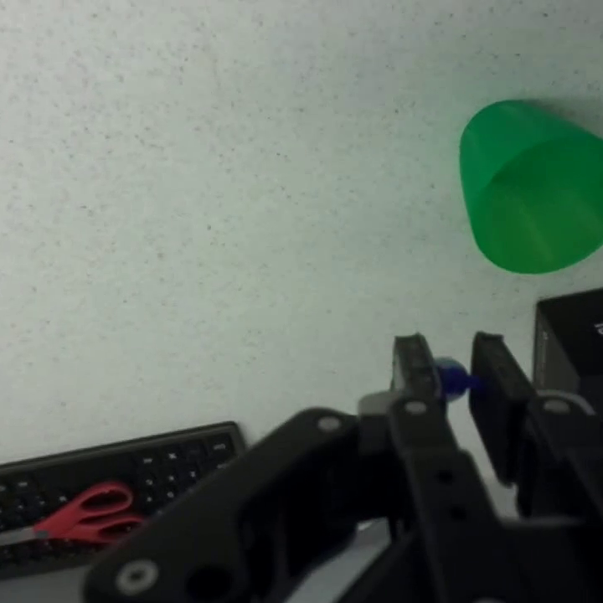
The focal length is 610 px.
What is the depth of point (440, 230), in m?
0.40
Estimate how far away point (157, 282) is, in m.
0.41
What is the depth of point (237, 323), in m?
0.43
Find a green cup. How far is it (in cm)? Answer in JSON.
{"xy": [545, 174], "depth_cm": 30.3}
